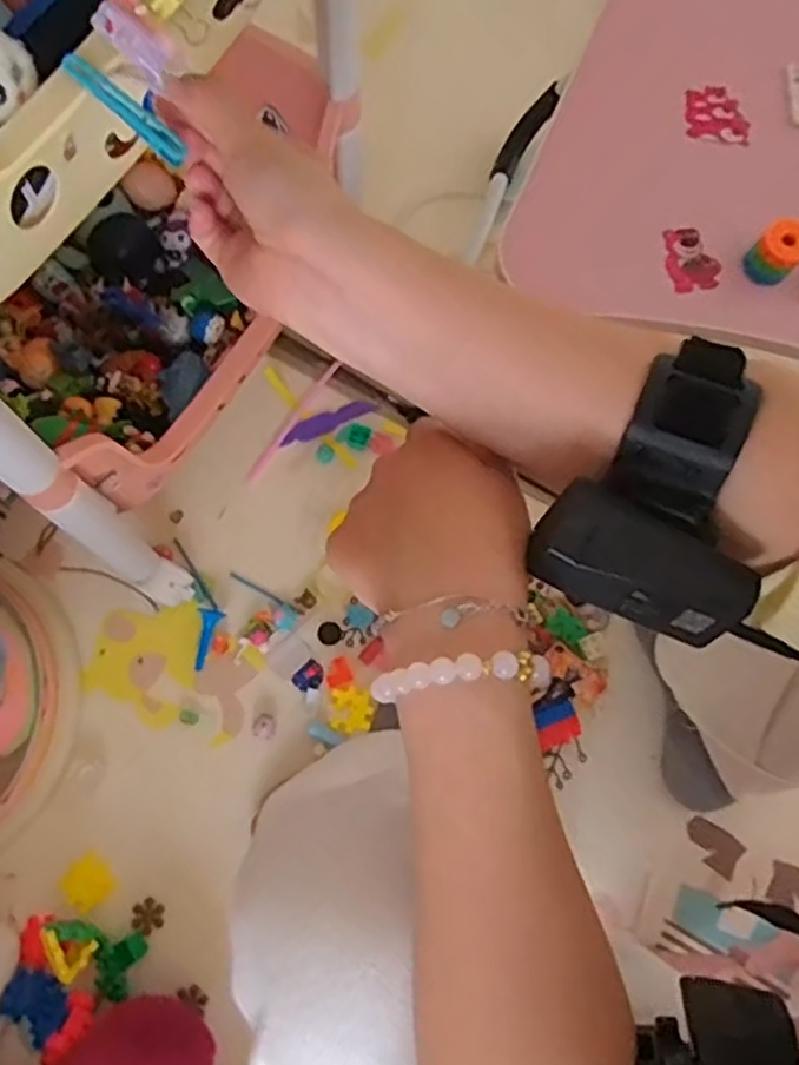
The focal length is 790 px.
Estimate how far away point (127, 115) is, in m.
0.33
